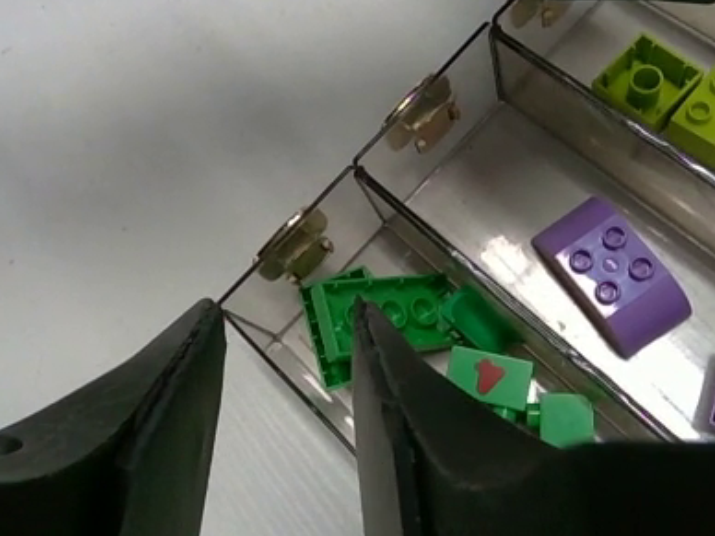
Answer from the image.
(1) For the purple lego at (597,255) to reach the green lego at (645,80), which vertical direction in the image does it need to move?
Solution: up
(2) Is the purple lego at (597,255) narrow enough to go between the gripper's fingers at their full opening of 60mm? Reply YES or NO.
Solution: YES
